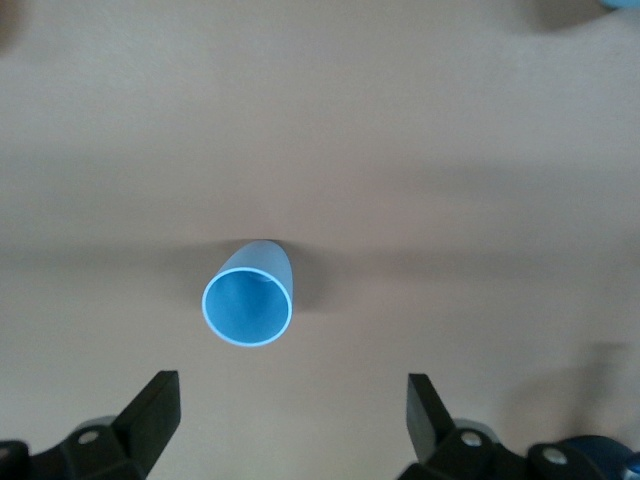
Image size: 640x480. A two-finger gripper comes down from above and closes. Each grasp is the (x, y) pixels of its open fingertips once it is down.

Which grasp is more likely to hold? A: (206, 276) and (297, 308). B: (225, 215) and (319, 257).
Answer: A

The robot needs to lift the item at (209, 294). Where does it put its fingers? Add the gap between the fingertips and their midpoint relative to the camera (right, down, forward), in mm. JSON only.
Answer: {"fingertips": [[206, 276], [297, 309]], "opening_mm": 90, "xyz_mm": [-65, 48, 361]}

